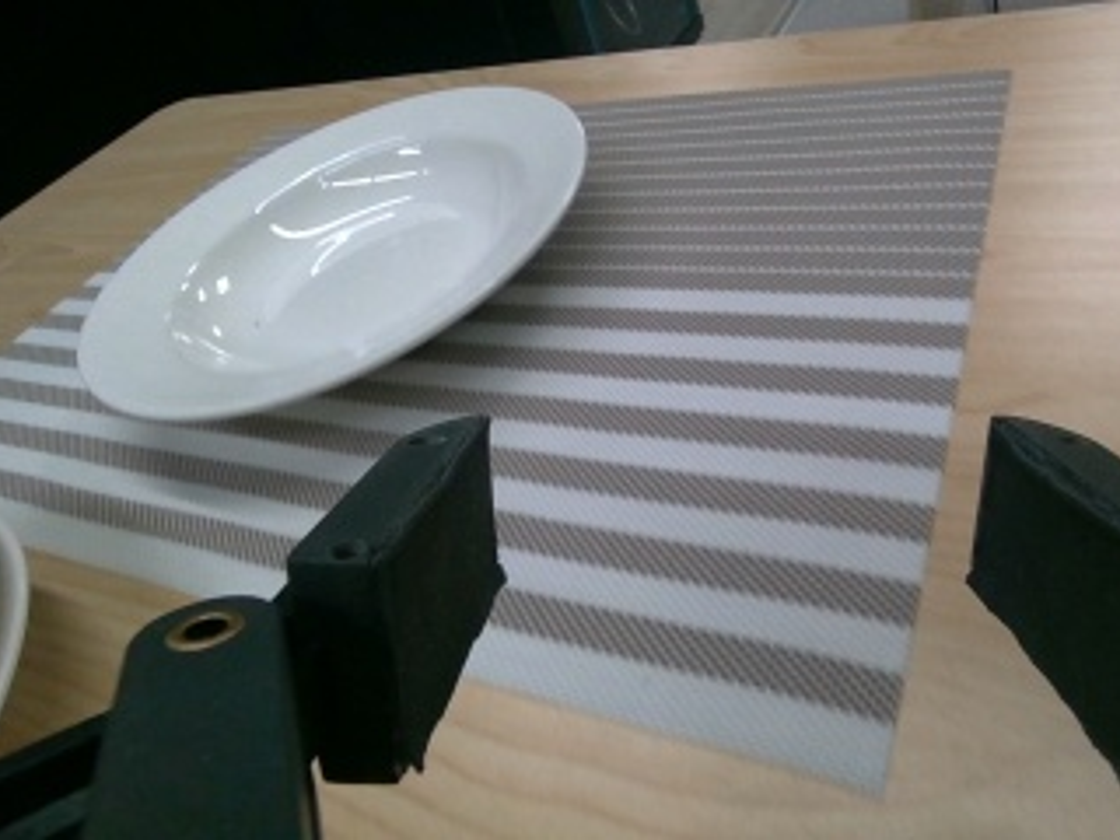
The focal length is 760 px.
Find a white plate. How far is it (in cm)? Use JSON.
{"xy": [337, 253], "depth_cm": 35.0}
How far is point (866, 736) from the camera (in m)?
0.159
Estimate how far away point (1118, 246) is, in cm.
23.3
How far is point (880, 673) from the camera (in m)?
0.167
